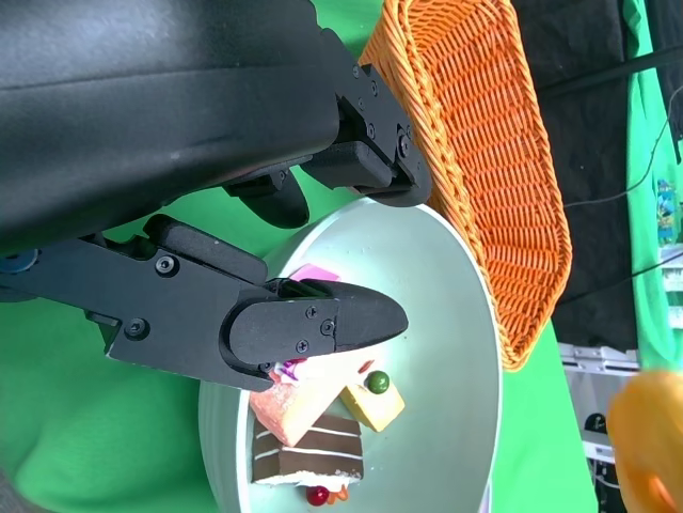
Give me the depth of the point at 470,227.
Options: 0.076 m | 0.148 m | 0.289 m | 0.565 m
0.289 m
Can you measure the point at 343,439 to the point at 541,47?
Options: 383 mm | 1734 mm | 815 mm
815 mm
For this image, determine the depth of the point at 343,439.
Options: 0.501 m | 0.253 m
0.253 m
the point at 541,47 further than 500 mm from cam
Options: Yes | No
Yes
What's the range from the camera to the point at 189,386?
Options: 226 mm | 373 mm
226 mm
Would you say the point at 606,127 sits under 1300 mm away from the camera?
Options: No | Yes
Yes
